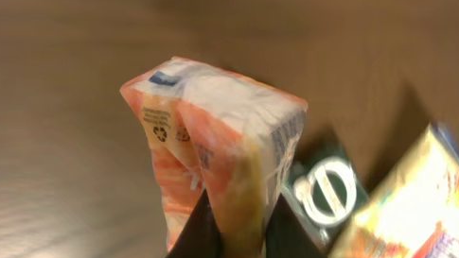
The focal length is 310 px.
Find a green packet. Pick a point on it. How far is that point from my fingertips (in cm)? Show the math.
Where the fingertips would meet: at (232, 211), depth ≈ 9.5 cm
Green packet: at (325, 194), depth ≈ 28.2 cm
Forward = object depth − fingertip depth = 28.2 − 9.5 = 18.7 cm
Right of the fingertips ≈ 8.5 cm
Down from the fingertips ≈ 5.3 cm
Straight-line distance = √(forward² + right² + down²) = √(18.7² + 8.5² + 5.3²) = 21.2 cm
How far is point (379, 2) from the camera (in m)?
0.337
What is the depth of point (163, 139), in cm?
9.6
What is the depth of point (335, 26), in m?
0.315
